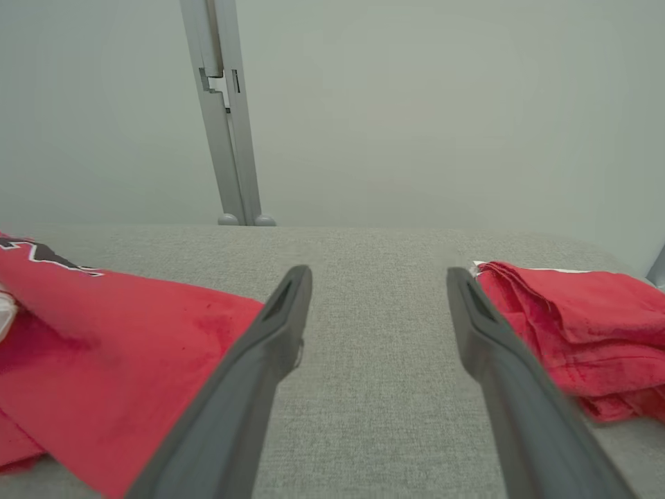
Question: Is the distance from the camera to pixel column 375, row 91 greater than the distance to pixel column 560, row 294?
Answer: yep

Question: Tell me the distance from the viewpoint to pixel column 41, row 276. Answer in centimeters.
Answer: about 24.5 cm

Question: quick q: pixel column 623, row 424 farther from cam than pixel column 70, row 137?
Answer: nope

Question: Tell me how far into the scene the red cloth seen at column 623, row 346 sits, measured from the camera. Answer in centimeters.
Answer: about 17.0 cm

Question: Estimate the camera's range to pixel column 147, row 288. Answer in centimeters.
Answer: about 26.1 cm

